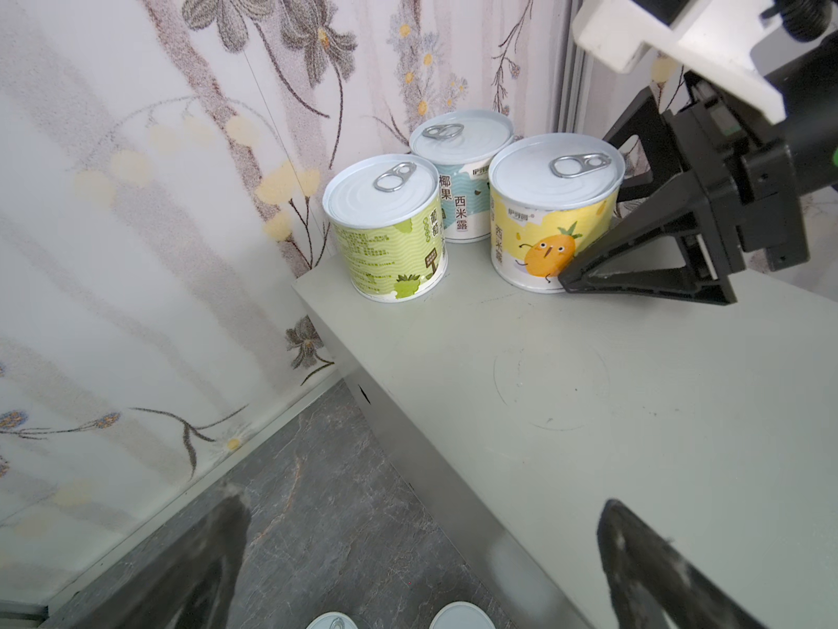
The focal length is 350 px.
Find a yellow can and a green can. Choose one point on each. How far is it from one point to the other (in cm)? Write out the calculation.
Yellow can: at (558, 173), depth ≈ 20.3 cm
Green can: at (380, 199), depth ≈ 21.6 cm
Offset across the image ≈ 10.5 cm
Depth offset = 21.6 − 20.3 = 1.3 cm
Total distance = √(offset across the image² + depth offset²) = √(10.5² + 1.3²) = 10.6 cm
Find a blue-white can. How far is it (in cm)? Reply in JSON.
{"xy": [460, 138], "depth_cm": 24.9}
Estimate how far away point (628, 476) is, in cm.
15.6
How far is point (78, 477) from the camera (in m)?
0.458
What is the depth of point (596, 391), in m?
0.182
